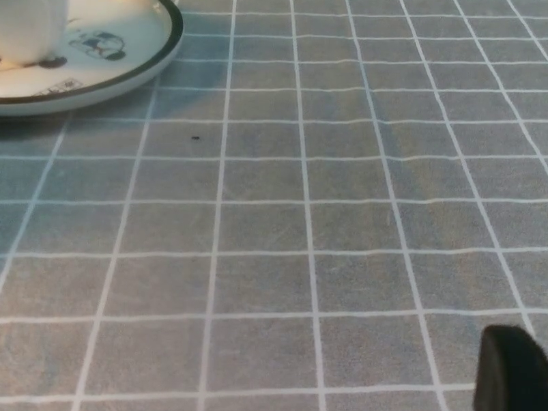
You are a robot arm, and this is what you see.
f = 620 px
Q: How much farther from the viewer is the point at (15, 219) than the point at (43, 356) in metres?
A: Approx. 0.060 metres.
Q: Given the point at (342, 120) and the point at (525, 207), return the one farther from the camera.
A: The point at (342, 120).
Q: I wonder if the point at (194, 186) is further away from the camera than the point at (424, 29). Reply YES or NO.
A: NO.
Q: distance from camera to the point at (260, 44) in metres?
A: Approx. 0.466 metres.
